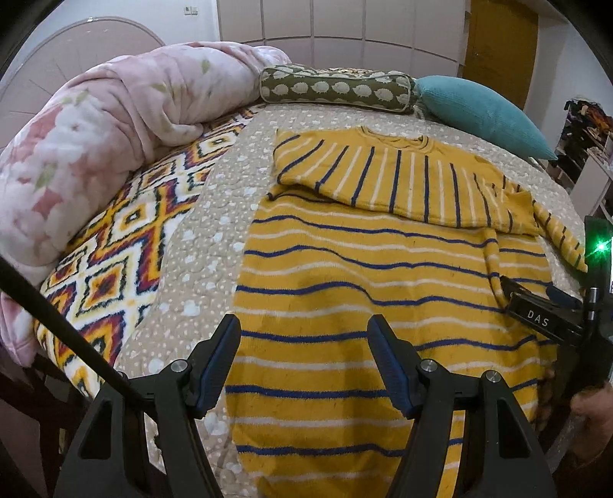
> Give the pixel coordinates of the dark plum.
There isn't a dark plum in this view.
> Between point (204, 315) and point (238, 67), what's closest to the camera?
Point (204, 315)
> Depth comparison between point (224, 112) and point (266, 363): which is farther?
Point (224, 112)
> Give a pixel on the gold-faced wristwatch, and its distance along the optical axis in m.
I can't find the gold-faced wristwatch in this picture.
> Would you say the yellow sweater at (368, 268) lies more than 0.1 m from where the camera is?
Yes
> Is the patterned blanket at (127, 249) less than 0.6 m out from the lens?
Yes
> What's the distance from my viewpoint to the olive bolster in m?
Approximately 0.482 m
